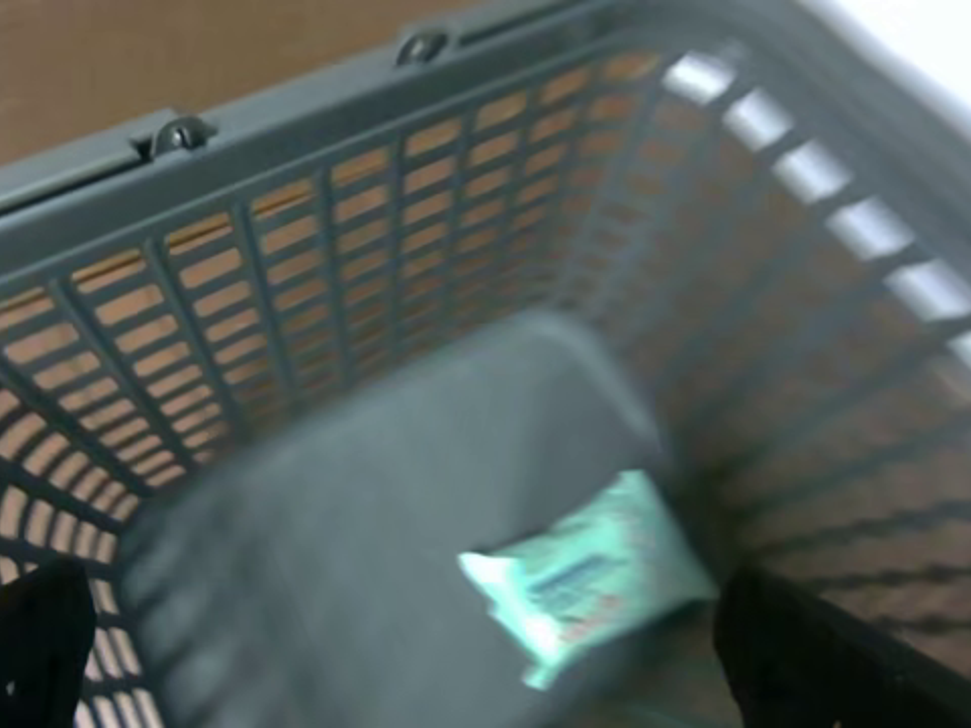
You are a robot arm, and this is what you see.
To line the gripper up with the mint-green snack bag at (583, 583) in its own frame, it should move 11.0 centimetres to the right and 21.9 centimetres down.
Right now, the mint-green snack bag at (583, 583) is 33.3 centimetres from the gripper tips.
